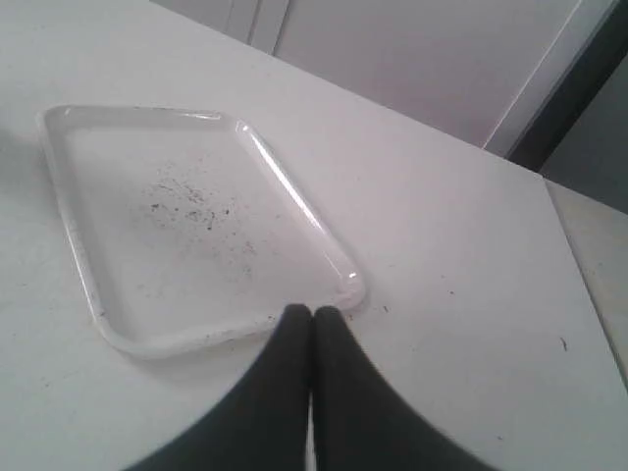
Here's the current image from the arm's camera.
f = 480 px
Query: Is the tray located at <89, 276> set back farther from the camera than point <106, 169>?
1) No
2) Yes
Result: 1
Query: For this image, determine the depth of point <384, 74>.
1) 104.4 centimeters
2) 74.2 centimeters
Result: 1
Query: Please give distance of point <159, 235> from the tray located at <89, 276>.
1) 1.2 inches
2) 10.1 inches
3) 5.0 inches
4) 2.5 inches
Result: 4
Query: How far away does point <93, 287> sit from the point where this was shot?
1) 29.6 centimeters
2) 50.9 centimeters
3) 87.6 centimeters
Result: 1
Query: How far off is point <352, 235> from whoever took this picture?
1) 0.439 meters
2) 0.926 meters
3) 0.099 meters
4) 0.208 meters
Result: 1
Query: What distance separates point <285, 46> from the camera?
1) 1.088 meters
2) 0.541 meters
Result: 1
